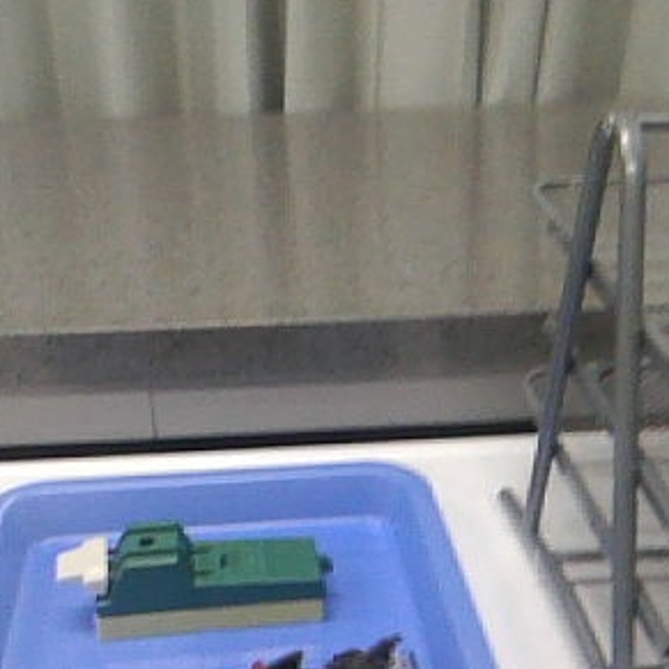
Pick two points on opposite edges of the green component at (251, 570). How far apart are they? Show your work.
True size ≈ 11.6 cm
Endpoints: (109, 570), (329, 570)
Apparent size = 329 − 109 = 220 px
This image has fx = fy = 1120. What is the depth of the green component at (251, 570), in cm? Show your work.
Depth = focal length × true size / apparent size = 1120 × 11.6 / 220 = 59.1 cm
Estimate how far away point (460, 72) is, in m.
1.218
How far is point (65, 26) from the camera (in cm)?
120.6
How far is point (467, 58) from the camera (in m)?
1.215
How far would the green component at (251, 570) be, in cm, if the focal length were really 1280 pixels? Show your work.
Depth = focal length × true size / apparent size = 1280 × 11.6 / 220 = 67.5 cm
